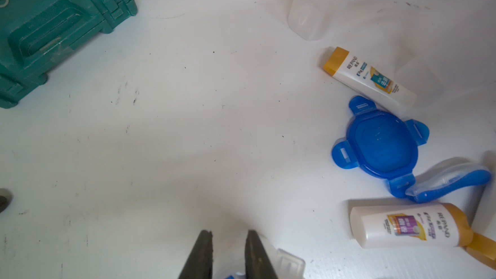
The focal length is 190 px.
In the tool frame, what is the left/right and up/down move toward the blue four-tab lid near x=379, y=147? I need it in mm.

Go 192 millimetres to the right and 35 millimetres down.

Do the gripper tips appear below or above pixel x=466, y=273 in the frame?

In the frame, the gripper tips are above pixel x=466, y=273.

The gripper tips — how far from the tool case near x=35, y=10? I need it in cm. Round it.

Looks like 36 centimetres.

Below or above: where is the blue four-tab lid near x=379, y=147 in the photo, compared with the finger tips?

The blue four-tab lid near x=379, y=147 appears above the finger tips in the photo.

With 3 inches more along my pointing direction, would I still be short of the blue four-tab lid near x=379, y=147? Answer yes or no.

yes

